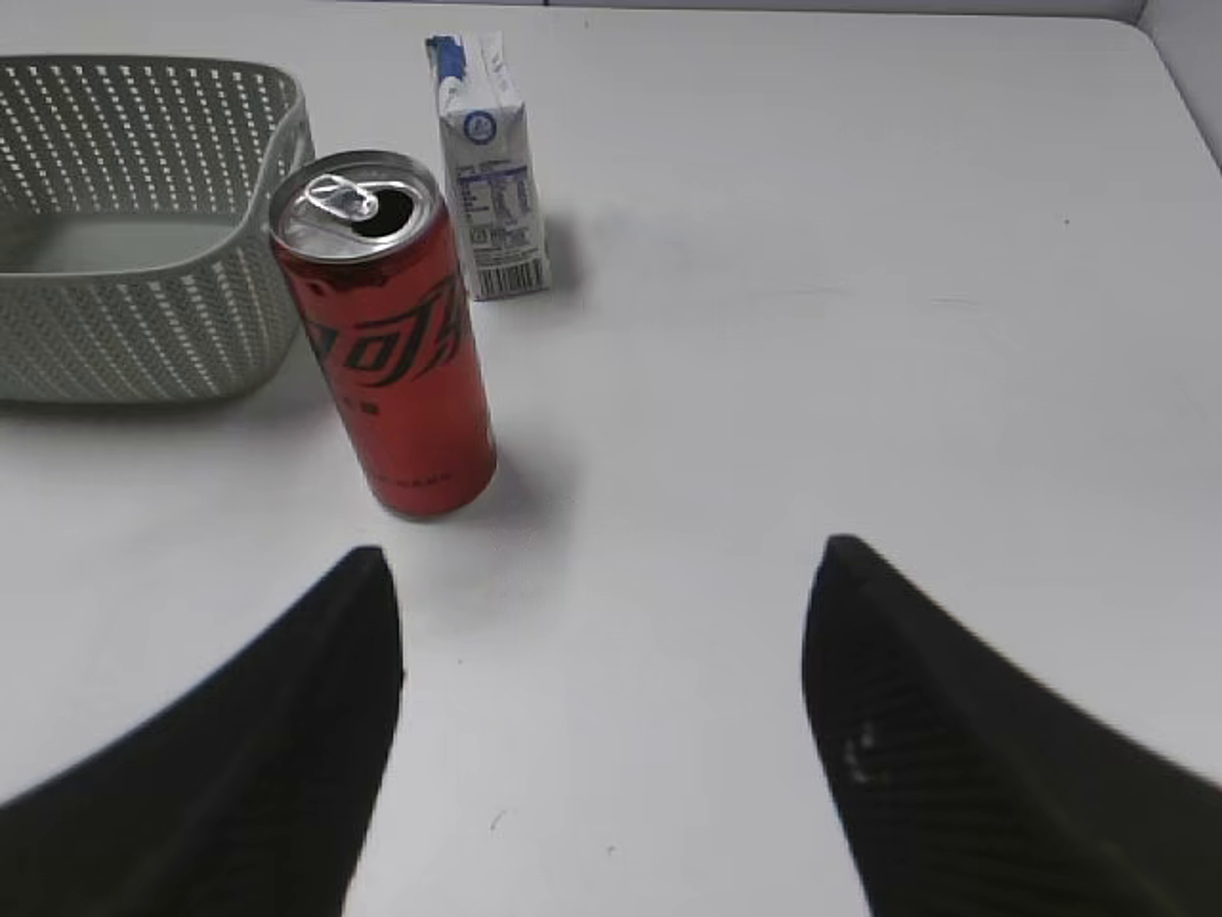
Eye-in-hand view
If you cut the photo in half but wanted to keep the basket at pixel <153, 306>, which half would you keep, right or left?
left
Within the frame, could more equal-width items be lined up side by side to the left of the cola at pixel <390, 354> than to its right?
no
